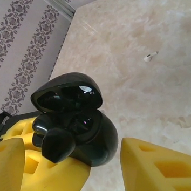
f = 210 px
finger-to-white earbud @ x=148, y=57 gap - 44.6 centimetres
